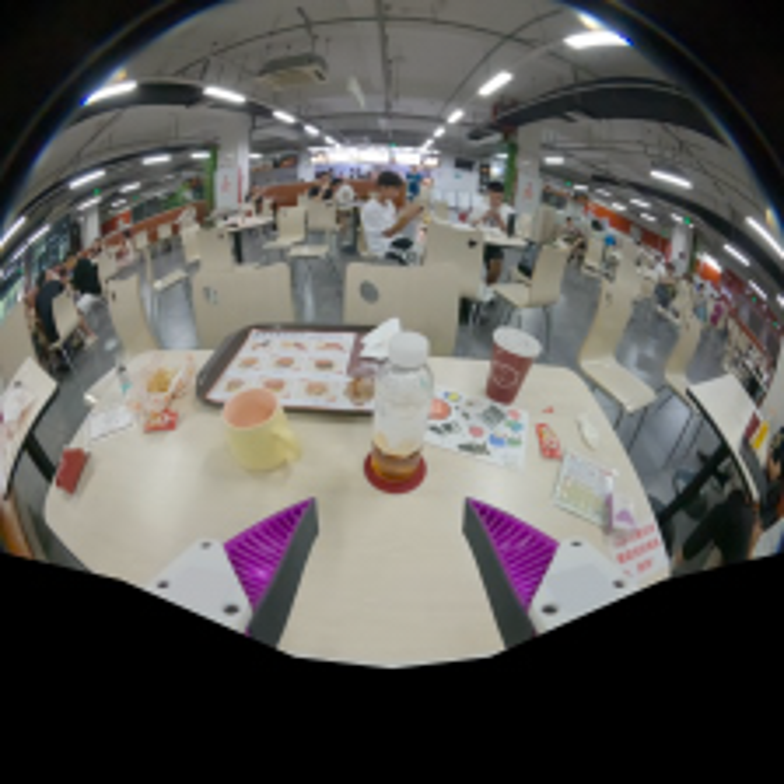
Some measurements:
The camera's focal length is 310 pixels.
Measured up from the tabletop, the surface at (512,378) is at 0.06 meters.
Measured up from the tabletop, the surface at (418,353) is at 0.20 meters.
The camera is 0.36 meters above the tabletop.
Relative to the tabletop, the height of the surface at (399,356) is 0.20 meters.
